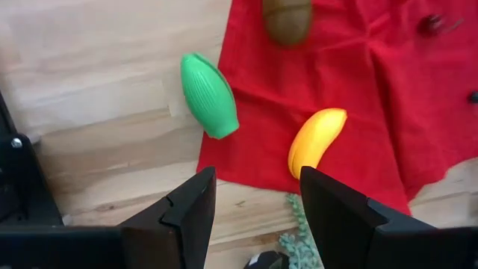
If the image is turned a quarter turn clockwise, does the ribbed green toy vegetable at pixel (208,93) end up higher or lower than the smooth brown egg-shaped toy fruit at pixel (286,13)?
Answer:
Higher
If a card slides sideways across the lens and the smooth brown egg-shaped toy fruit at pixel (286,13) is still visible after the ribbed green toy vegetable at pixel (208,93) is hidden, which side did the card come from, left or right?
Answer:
Left
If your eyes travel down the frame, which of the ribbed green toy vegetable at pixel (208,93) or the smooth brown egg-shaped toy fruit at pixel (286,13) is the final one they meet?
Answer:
The ribbed green toy vegetable
